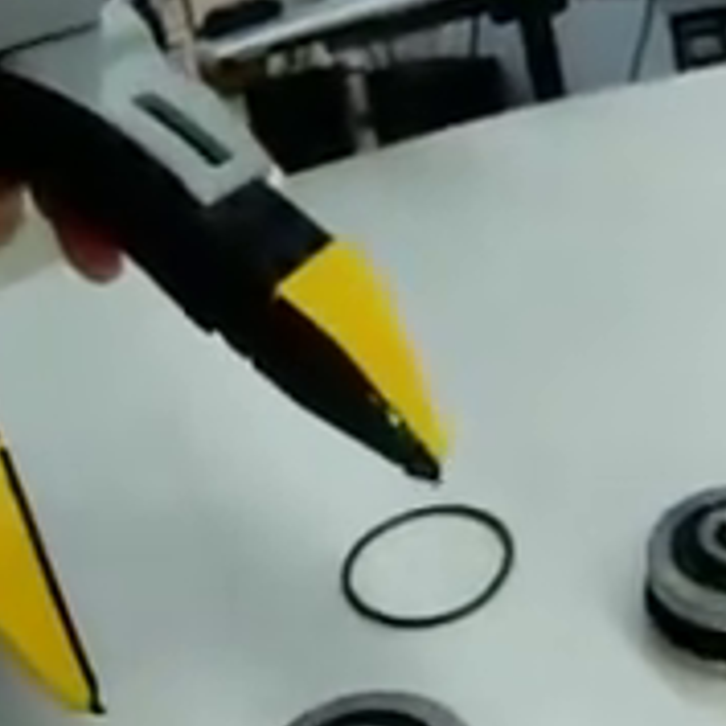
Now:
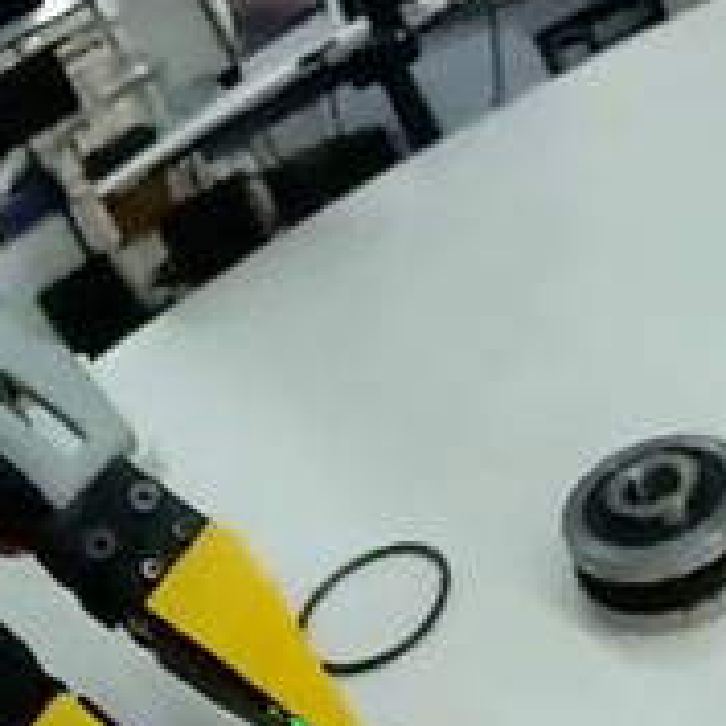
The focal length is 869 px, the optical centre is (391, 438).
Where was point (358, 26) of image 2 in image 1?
out of view
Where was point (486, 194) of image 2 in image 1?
[603, 165]
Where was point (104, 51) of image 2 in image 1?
out of view
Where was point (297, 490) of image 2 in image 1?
hidden
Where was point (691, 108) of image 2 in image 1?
out of view
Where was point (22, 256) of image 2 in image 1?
hidden
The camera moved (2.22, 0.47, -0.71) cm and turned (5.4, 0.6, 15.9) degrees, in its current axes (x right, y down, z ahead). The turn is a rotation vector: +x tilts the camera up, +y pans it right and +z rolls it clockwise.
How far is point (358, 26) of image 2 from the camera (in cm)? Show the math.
In image 1: out of view, so can't triangulate
Estimated depth ~ 65.6 cm
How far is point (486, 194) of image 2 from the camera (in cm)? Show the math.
In image 1: (603, 165)
Lens distortion: too large to triangulate
Estimated depth ~ 49.2 cm
